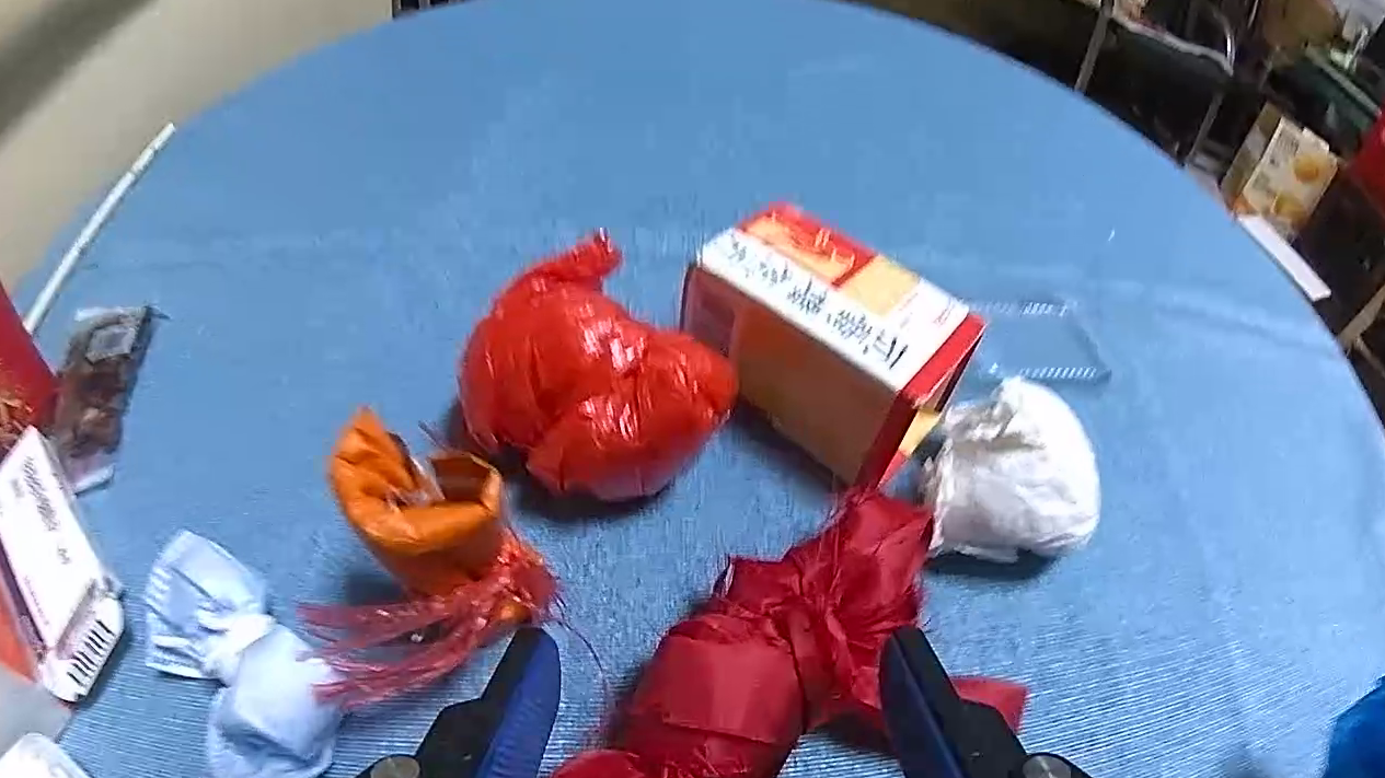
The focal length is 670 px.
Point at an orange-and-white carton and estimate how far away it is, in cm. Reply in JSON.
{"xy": [827, 333], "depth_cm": 17.7}
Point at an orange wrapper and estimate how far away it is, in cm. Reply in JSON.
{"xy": [422, 502], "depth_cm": 12.1}
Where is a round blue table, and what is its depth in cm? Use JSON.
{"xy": [827, 136], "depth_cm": 33.1}
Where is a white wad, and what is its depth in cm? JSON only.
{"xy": [1018, 475], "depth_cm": 16.6}
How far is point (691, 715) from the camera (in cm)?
13.0
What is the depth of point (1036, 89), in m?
0.438
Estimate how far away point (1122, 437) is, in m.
0.229
